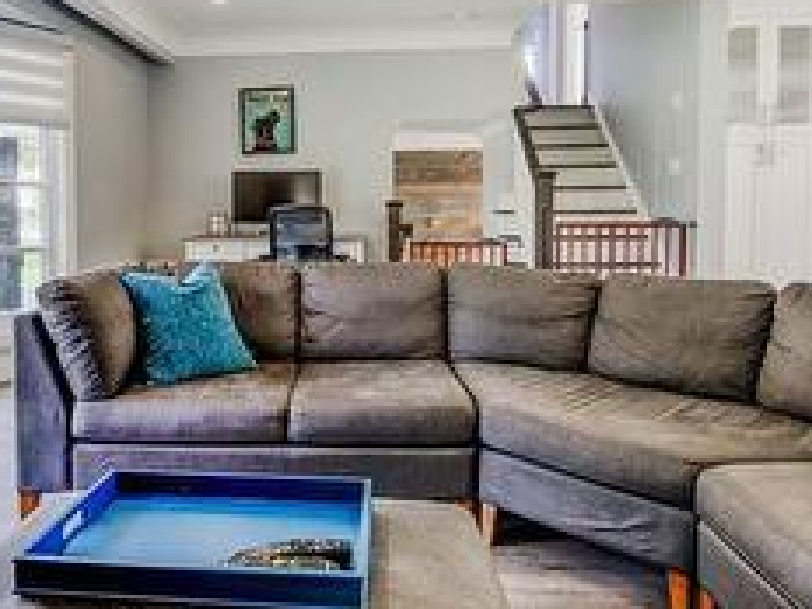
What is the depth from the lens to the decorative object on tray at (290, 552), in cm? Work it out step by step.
Edge pixels: (230, 556), (353, 556)
Real size across the line of sight: about 22.5 cm
Size in pixels = 353 - 230 = 123 px
Focal length: about 800 px
Depth = focal length * real size / size in pixels = 800 * 22.5 / 123 = 146.3 cm
